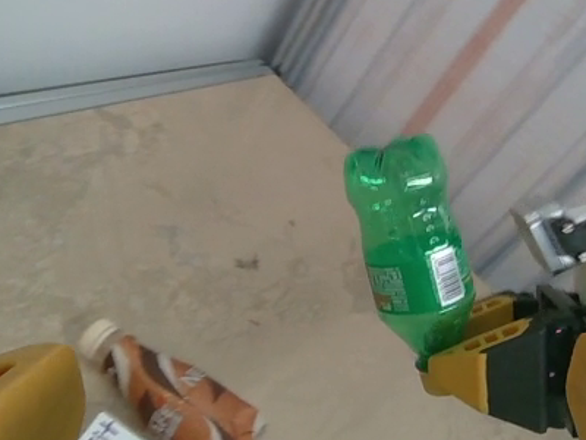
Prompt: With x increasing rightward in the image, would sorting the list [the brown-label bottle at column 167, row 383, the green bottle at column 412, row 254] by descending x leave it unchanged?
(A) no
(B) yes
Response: A

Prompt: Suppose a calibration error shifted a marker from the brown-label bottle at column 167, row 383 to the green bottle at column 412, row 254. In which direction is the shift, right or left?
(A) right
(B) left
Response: A

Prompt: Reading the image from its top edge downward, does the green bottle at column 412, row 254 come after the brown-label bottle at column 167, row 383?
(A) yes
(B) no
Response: B

